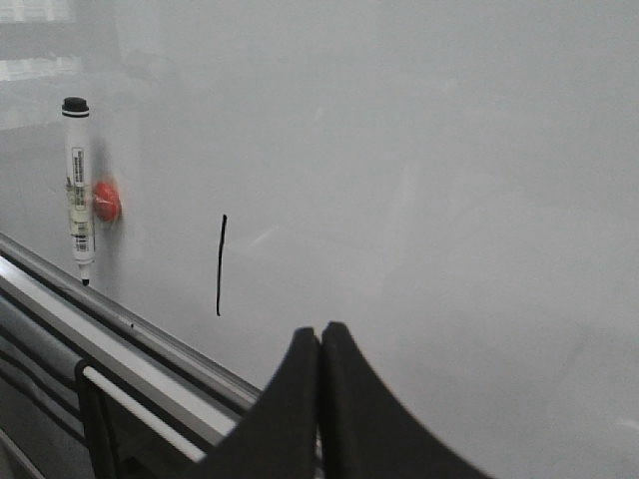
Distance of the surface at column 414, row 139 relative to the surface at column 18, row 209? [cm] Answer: 41.1 cm.
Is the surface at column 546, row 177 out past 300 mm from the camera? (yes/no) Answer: No.
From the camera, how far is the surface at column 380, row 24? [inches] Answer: 7.4 in.
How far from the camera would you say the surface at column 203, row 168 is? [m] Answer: 0.278 m.
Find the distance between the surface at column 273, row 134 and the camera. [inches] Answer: 9.4 in.
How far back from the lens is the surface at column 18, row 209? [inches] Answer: 17.9 in.
